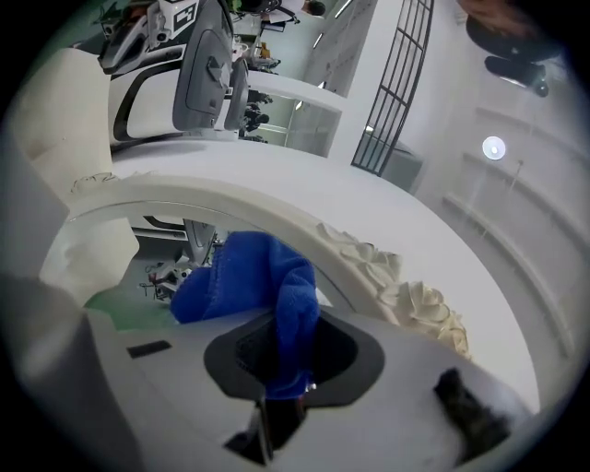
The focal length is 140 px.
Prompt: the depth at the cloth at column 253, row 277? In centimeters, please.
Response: 10.9

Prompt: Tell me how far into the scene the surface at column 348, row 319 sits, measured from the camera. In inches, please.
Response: 3.0

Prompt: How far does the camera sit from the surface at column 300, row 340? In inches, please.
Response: 3.1

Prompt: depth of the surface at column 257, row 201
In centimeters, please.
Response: 19.3

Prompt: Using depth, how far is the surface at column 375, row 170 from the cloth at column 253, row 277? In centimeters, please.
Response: 325.8

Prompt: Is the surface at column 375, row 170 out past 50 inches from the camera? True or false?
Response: true

